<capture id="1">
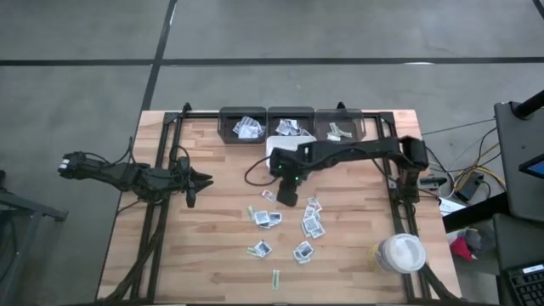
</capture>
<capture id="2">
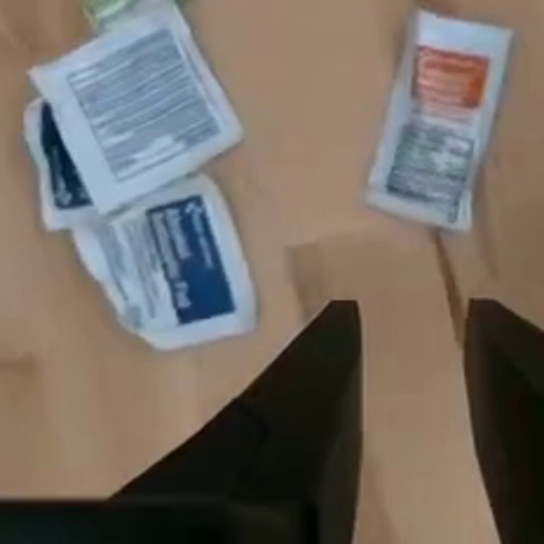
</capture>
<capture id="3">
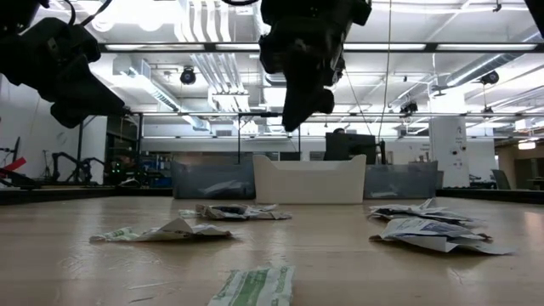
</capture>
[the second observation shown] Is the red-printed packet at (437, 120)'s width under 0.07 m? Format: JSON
{"answer": true}
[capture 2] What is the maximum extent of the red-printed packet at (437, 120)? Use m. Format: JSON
{"answer_m": 0.060}
